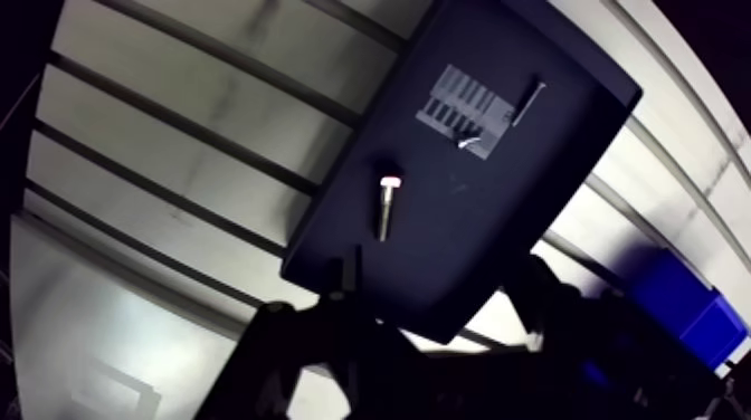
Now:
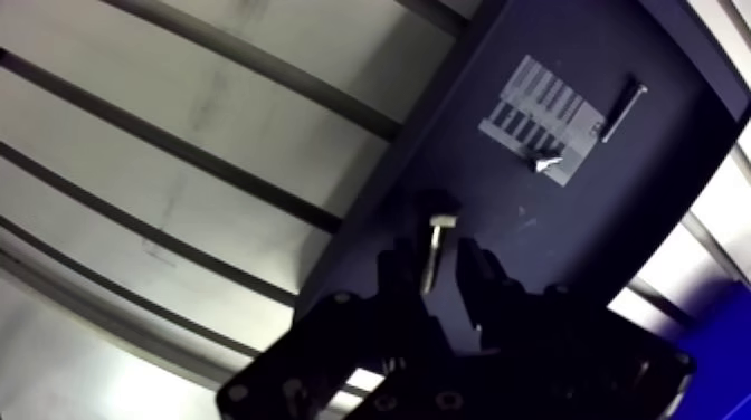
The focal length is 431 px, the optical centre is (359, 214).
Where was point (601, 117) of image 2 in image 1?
[511, 107]
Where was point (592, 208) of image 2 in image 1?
[511, 177]
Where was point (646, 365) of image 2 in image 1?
on the gripper
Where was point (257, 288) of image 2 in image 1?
[255, 242]
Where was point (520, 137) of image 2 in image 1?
[447, 123]
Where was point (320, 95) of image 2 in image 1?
[303, 95]
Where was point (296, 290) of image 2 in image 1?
[285, 244]
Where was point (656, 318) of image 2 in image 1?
[587, 278]
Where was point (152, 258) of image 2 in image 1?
[174, 220]
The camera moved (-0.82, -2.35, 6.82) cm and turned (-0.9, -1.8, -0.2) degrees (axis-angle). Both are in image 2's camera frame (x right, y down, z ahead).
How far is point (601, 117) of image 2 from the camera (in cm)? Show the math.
Same point in image 1: (511, 107)
Lens distortion: too large to triangulate
Depth ≈ 15.7 cm
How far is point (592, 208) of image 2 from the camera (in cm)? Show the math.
Same point in image 1: (511, 177)
Lens distortion: too large to triangulate
Depth ≈ 18.0 cm
